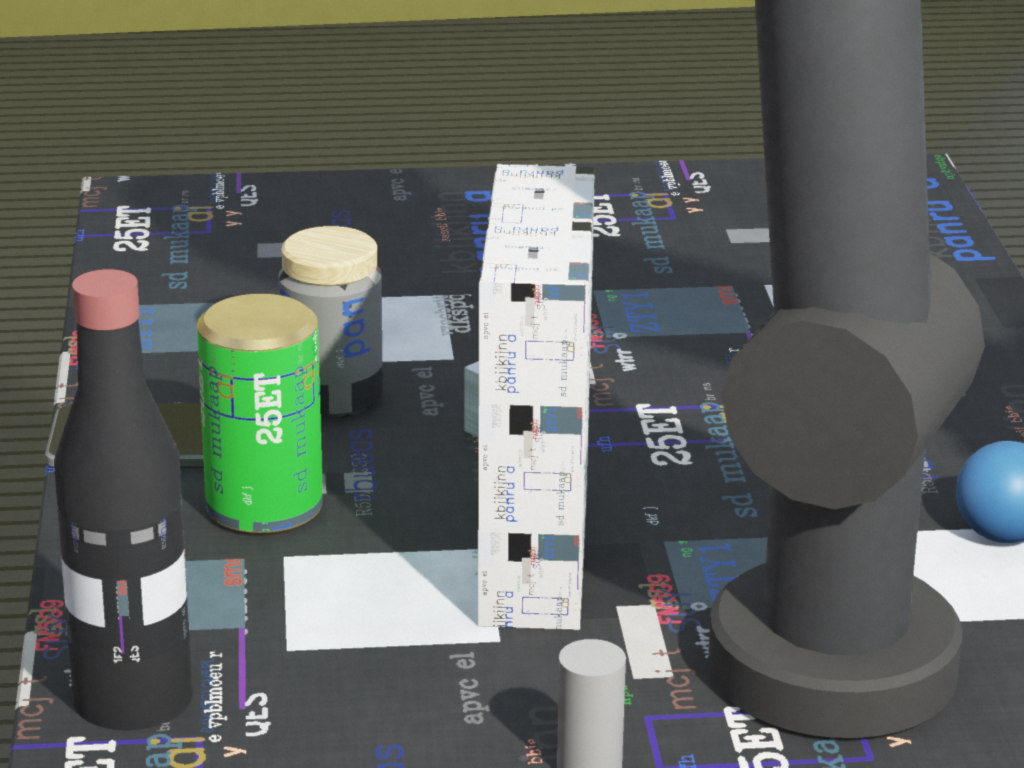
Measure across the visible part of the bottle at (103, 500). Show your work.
Actual size ~ 5.9 cm
Edge pixels: (57, 503), (181, 496)
Size in the image = sqrt((181 - 57)**2 + (503 - 496)**2) = 124 px
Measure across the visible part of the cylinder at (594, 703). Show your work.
Actual size ~ 3.1 cm
Edge pixels: (558, 702), (623, 704)
Size in the image = sqrt((623 - 558)**2 + (704 - 702)**2) = 65 px
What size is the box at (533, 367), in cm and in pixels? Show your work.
Actual size ~ 24.8 cm
Edge pixels: (527, 627), (539, 166)
Size in the image = sqrt((539 - 527)**2 + (627 - 166)**2) = 461 px
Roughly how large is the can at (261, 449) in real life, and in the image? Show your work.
Actual size ~ 13.4 cm
Edge pixels: (256, 294), (264, 534)
Size in the image = sqrt((264 - 256)**2 + (534 - 294)**2) = 240 px
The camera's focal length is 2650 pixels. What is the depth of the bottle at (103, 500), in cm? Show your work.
Depth = focal length * actual size / size in the image = 2650 * 5.9 / 124 = 126.1 cm
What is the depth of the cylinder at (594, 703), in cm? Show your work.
Depth = focal length * actual size / size in the image = 2650 * 3.1 / 65 = 126.4 cm
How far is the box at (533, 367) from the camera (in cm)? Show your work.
Depth = focal length * actual size / size in the image = 2650 * 24.8 / 461 = 142.6 cm
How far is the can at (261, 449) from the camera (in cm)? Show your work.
Depth = focal length * actual size / size in the image = 2650 * 13.4 / 240 = 148.0 cm
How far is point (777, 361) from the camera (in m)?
1.24
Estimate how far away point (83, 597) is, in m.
1.29
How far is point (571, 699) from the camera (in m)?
1.26
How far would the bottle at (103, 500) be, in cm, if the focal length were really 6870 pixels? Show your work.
Depth = focal length * actual size / size in the image = 6870 * 5.9 / 124 = 326.9 cm
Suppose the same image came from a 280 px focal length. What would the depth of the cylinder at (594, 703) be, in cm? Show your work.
Depth = focal length * actual size / size in the image = 280 * 3.1 / 65 = 13.4 cm
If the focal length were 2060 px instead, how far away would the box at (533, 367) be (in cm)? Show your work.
Depth = focal length * actual size / size in the image = 2060 * 24.8 / 461 = 110.8 cm
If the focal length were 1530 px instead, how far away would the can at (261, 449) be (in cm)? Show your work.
Depth = focal length * actual size / size in the image = 1530 * 13.4 / 240 = 85.4 cm
